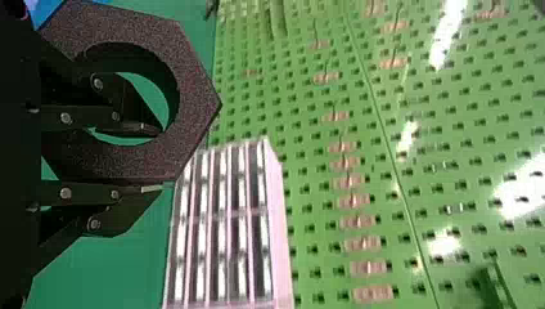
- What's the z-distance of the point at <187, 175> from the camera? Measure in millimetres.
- 611 mm
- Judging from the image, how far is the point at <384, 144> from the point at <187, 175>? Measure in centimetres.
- 48.8 cm
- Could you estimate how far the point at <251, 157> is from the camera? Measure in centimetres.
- 60.2 cm
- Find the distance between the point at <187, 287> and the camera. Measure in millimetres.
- 504 mm
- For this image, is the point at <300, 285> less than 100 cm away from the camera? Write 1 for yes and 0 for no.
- 1
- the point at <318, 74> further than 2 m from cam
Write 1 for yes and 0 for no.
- 0
